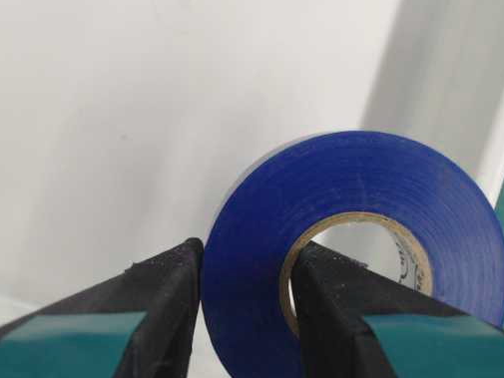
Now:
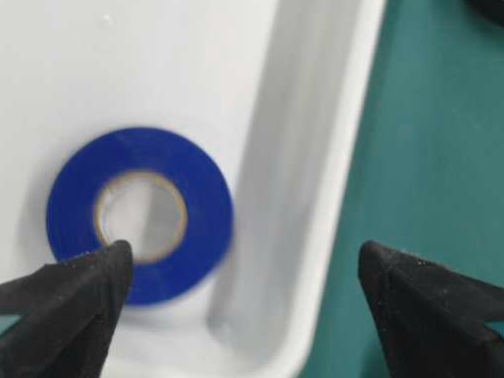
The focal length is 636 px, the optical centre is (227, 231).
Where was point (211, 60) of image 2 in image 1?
[319, 57]
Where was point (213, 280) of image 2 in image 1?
hidden
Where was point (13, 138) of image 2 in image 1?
[69, 136]
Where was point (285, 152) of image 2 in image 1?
hidden
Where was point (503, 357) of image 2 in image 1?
on the gripper
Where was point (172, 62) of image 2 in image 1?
[271, 56]
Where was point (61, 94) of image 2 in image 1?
[131, 85]
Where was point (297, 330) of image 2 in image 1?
out of view
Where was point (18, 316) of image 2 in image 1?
on the gripper
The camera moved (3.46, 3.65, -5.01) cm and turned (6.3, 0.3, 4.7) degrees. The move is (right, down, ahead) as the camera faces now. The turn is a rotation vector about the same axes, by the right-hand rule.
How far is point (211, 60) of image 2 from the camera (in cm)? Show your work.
In image 1: (319, 57)
Lens distortion: small
Without the rotation = (319, 57) rotated by (-6.3, -0.3, -4.7) degrees = (302, 124)
Shift in x = 302 - 211 = 91 px
Pixels from centre = 302 - 227 = 75 px
Depth = (focal length * move right - pixels from centre * move ahead) / shift = (636 * 3.46 - 75 * (-5.01)) / 91 = (2200.56 - (-375.75)) / 91 = 2576.31 / 91 = 28.3 cm
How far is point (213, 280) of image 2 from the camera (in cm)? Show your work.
In image 1: hidden, so can't triangulate
Depth ≈ 27.3 cm
